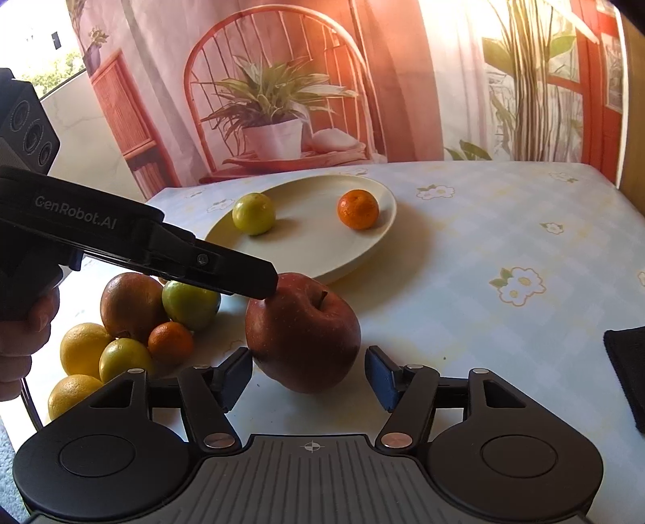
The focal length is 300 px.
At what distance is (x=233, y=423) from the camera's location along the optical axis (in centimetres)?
16.9

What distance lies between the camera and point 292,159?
58.0 cm

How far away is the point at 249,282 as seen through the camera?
0.13m

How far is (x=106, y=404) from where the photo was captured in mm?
66

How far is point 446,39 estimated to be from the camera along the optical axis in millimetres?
325

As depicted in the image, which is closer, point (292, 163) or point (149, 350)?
point (149, 350)

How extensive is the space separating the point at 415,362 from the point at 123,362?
195 millimetres

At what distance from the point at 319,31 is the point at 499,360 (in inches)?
20.76

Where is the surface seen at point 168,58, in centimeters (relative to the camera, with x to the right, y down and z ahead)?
(-30.9, -48.9, 47.3)

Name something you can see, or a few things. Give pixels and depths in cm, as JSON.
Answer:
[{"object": "big red apple", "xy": [303, 333], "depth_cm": 12.2}, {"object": "cream plate", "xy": [319, 258], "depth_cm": 26.4}, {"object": "table", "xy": [504, 331], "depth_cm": 16.3}, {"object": "small mandarin", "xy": [358, 210], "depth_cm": 26.5}, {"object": "yellow-green fruit", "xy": [254, 213], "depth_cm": 30.3}]

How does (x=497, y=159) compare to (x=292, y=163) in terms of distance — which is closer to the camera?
(x=497, y=159)

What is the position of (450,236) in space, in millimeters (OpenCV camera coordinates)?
(126, -40, 248)

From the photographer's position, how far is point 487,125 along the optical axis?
403 millimetres

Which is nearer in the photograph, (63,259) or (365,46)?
(63,259)

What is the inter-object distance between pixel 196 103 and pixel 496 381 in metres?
0.70

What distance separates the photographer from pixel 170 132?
24.59 inches

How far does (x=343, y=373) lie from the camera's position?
131 mm

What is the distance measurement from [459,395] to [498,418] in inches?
1.01
